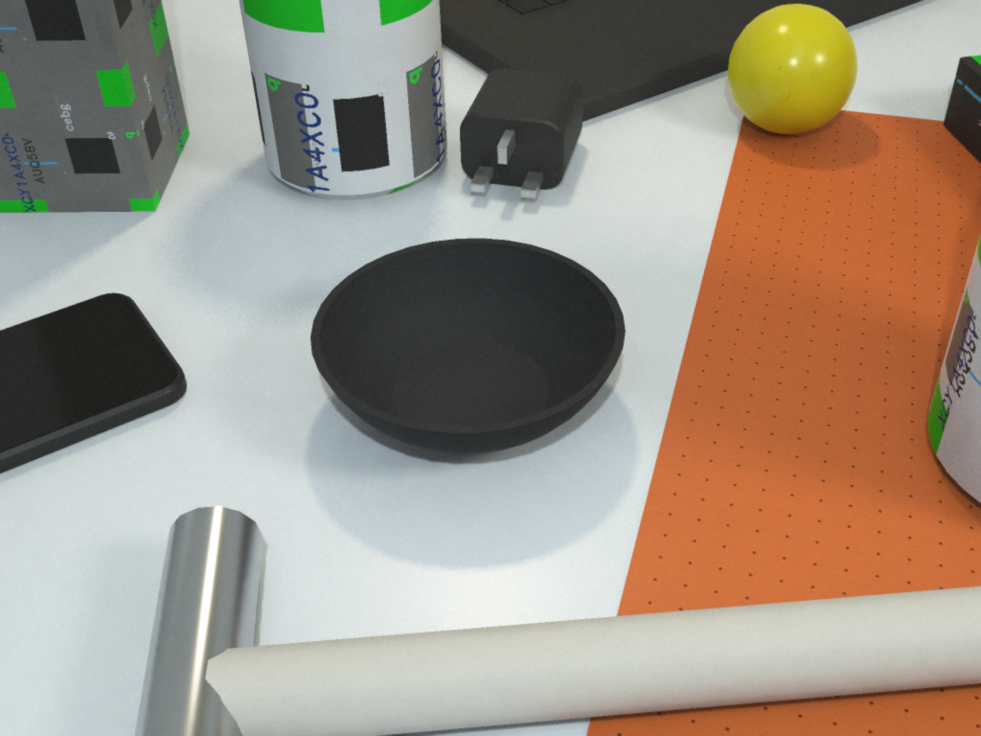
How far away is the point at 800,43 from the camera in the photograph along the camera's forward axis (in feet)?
1.638

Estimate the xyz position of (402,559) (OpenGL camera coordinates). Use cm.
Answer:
(-2.6, -5.7, -35.0)

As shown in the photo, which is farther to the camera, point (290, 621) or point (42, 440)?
point (42, 440)

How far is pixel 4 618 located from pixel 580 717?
16.8 cm

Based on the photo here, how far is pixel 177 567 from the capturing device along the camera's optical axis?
1.038ft

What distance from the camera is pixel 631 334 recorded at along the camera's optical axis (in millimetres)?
430

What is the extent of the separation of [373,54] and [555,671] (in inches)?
10.58

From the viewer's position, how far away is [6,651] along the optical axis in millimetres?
328

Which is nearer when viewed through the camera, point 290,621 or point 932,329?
point 290,621

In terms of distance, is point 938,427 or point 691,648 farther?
point 938,427

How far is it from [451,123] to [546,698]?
0.334 m

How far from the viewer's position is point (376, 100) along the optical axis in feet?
1.551

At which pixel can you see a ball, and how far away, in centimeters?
[792,68], 50.0 centimeters

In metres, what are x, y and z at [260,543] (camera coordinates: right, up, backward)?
(-0.066, -0.051, -0.336)

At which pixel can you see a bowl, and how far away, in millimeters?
[467, 343], 422 millimeters

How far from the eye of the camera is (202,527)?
0.325 meters

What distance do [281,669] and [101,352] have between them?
0.568 ft

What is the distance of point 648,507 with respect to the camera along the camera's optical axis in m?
0.363

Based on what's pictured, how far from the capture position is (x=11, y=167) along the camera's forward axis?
489 mm
